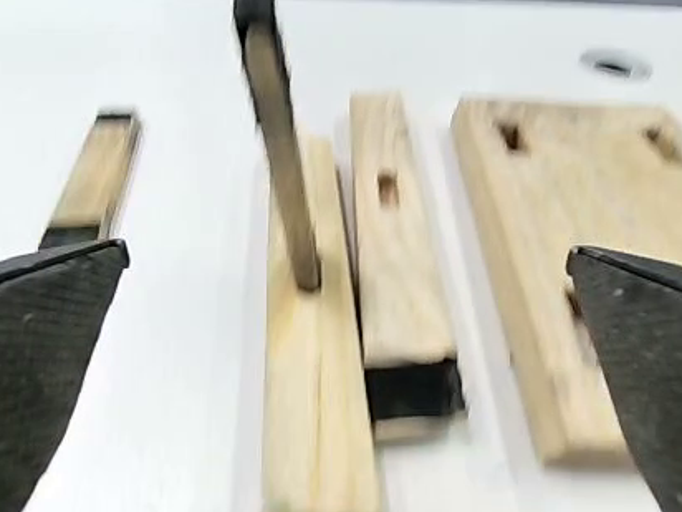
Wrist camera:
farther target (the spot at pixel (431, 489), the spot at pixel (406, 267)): The spot at pixel (406, 267)
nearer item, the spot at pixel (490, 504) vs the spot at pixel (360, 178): The spot at pixel (490, 504)
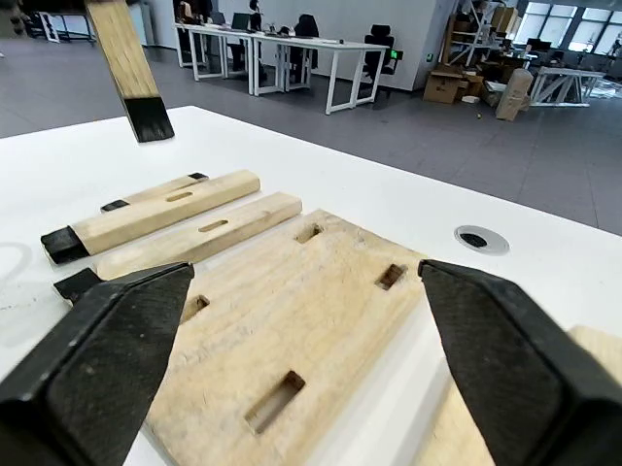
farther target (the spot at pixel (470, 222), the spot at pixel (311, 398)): The spot at pixel (470, 222)
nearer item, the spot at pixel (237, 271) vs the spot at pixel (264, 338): The spot at pixel (264, 338)
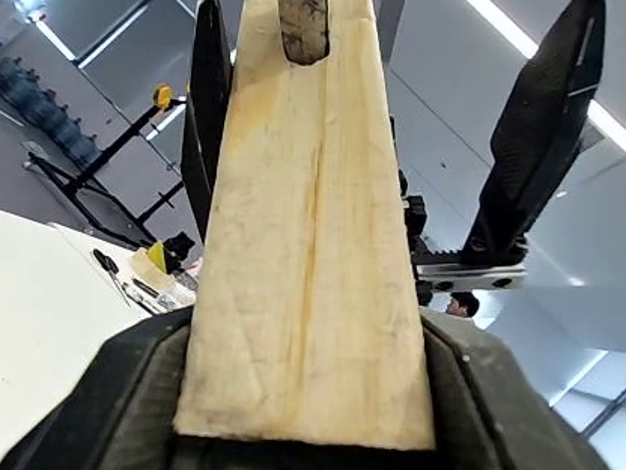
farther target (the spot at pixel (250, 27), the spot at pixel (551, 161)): The spot at pixel (551, 161)
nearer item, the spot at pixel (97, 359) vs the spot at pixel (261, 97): The spot at pixel (97, 359)
